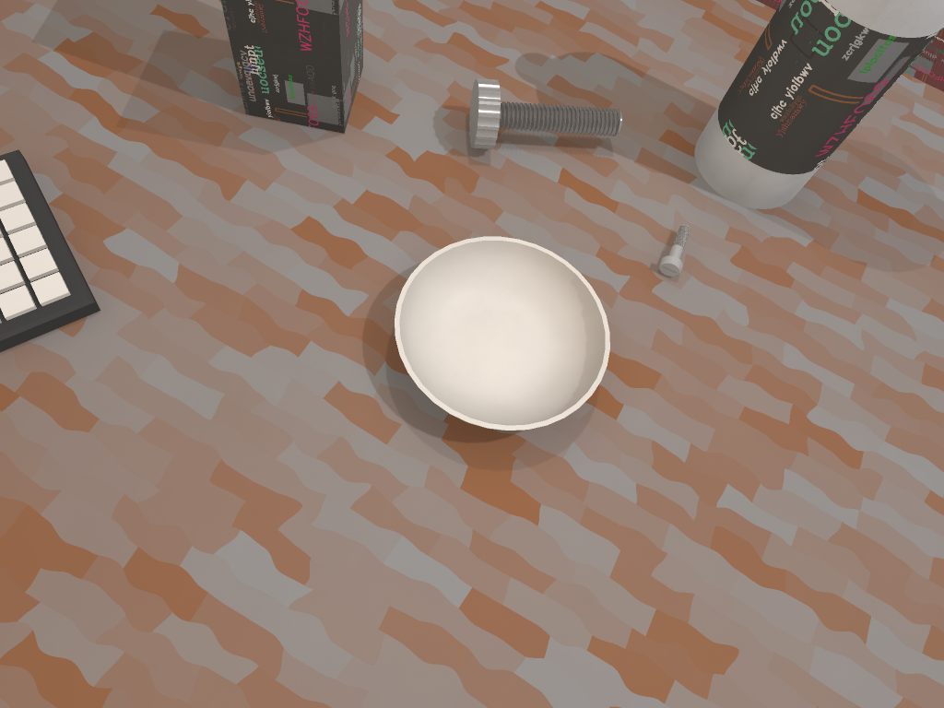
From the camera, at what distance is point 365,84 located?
516 mm

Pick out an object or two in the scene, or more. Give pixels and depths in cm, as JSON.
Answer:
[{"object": "bowl", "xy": [501, 333], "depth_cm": 43.3}]

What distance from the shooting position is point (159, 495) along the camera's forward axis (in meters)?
0.36

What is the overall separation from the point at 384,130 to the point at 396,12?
0.13 metres

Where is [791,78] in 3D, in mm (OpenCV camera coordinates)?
(202, -174, 423)

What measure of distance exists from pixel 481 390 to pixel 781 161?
0.884 ft

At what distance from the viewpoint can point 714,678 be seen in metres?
0.36

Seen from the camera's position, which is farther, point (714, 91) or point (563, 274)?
point (714, 91)

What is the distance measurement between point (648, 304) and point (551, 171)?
0.13m

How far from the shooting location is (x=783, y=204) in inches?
20.44

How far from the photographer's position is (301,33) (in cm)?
41.9

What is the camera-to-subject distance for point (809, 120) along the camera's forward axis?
1.431 feet

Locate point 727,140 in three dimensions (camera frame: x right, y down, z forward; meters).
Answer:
(0.186, -0.155, 0.486)

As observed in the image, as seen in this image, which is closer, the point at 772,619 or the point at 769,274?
the point at 772,619

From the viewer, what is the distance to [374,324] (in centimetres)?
42.8

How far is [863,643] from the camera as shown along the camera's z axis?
0.38 m

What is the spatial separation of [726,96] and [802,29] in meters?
0.09
